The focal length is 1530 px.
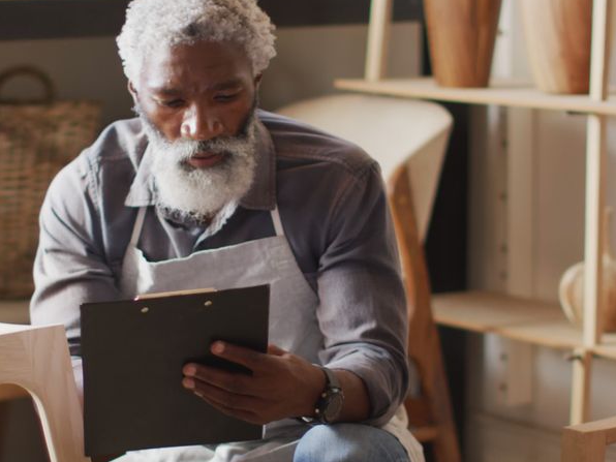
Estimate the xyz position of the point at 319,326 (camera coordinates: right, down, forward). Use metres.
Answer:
(0.02, 0.13, 2.05)

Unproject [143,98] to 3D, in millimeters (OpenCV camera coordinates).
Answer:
(-217, -174, 2020)

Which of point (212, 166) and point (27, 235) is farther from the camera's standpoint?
point (27, 235)

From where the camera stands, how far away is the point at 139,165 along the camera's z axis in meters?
2.09

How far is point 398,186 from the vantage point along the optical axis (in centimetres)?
288

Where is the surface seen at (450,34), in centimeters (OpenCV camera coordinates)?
(29, -40, 310)

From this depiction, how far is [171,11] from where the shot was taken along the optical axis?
1.98 m

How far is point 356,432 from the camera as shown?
1.86 metres

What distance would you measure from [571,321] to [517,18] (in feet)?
2.31

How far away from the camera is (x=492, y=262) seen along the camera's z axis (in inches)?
138

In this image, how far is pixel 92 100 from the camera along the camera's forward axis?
128 inches

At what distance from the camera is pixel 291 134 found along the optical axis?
6.95 ft

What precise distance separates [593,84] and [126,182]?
1.09 m

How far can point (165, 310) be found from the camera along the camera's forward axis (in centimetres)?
172

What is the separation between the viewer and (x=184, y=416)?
182 cm

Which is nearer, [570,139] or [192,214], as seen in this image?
[192,214]

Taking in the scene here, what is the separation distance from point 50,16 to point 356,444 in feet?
4.36

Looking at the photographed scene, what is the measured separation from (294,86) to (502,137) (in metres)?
0.54

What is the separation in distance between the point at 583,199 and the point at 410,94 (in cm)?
44

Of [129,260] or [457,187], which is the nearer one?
[129,260]

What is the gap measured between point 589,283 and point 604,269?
0.09m
